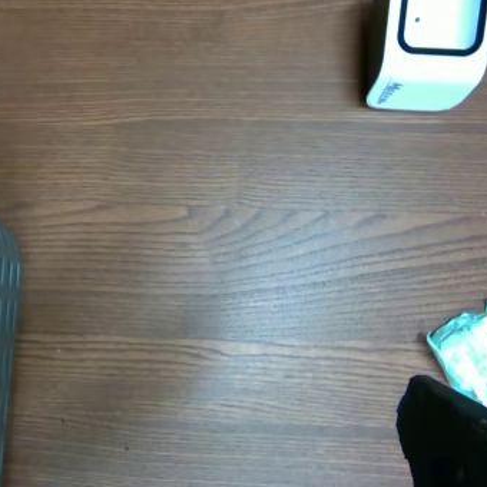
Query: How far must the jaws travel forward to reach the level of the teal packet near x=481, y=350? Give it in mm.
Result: 238 mm
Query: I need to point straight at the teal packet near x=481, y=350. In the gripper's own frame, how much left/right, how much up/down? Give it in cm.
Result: 26.0 cm right, 19.1 cm down
